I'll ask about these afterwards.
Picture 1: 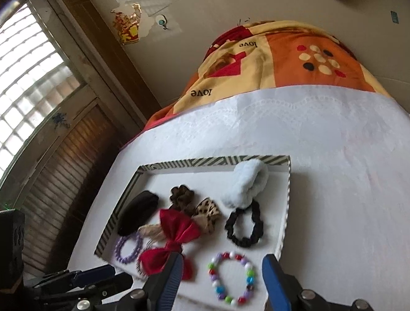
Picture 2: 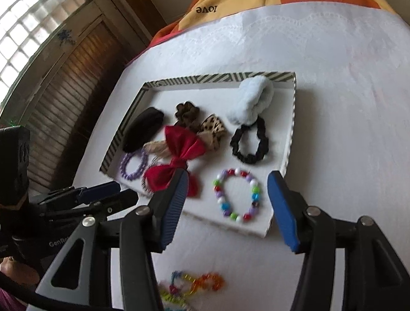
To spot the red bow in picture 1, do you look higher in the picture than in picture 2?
no
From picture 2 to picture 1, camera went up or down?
up
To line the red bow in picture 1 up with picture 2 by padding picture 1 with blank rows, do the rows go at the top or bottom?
bottom
